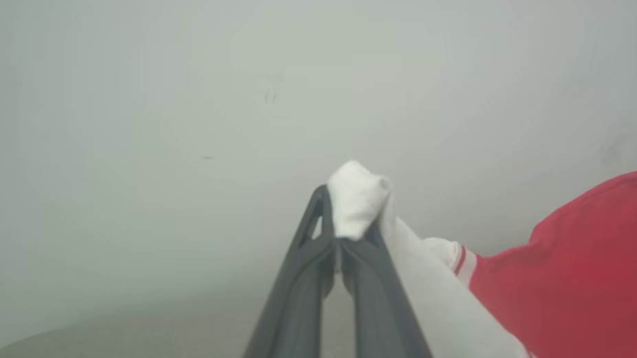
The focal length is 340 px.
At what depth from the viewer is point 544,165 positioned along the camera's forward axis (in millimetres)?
624

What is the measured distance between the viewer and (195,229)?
59.7 centimetres

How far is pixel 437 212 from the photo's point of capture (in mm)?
634

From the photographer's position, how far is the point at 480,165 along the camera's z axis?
2.006ft

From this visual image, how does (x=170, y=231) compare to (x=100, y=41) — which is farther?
(x=170, y=231)

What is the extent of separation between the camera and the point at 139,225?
58.5 cm

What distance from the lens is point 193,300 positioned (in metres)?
0.456

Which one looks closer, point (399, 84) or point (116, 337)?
point (116, 337)

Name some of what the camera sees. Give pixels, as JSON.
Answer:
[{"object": "bunched white cloth", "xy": [355, 198]}]

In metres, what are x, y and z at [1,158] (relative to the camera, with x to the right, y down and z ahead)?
(-0.474, -0.031, 0.527)

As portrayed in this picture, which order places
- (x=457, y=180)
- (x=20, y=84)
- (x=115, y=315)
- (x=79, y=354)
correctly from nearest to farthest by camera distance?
(x=79, y=354) < (x=115, y=315) < (x=20, y=84) < (x=457, y=180)

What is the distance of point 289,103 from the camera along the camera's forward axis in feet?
1.777

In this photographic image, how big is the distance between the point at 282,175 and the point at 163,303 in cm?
25.0

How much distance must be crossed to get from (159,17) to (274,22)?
6.25 inches

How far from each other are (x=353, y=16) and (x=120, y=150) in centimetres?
41.3

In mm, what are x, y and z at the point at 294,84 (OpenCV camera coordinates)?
(-36, -150, 532)

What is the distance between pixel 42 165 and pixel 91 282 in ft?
0.710

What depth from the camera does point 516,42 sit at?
1.780 ft
